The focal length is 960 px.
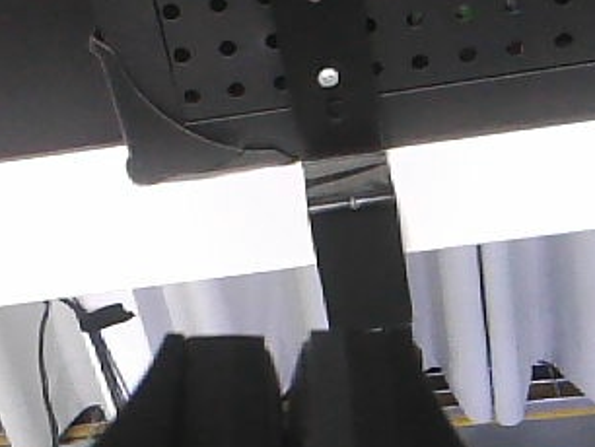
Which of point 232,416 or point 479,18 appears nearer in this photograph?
point 232,416

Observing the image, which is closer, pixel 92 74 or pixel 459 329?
pixel 92 74

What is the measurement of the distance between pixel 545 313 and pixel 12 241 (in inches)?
41.82

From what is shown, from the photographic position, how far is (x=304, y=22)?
0.312m

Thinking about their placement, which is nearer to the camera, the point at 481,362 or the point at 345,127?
the point at 345,127

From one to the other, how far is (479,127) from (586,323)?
0.999 meters

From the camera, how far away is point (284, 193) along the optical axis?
34.0 cm

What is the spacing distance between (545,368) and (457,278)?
0.261 meters

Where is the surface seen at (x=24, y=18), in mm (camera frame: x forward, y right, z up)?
(349, -101, 76)

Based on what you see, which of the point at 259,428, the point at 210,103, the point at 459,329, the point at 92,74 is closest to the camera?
the point at 259,428

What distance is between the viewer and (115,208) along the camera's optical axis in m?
0.347

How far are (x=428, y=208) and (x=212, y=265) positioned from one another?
7.8cm

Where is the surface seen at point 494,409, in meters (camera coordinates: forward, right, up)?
(1.336, 0.269, -0.252)

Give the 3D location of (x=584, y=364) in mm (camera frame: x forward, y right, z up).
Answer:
(1319, 386, -189)

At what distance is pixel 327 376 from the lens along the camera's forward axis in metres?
0.102

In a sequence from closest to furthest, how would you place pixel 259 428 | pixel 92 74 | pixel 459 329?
pixel 259 428, pixel 92 74, pixel 459 329

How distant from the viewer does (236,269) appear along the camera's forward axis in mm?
341

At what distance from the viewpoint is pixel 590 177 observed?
0.322 meters

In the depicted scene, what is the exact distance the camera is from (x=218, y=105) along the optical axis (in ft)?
1.100

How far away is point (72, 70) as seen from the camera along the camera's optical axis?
36.1 cm

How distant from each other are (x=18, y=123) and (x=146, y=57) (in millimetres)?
80

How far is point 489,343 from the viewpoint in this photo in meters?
1.280

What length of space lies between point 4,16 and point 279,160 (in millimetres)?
115
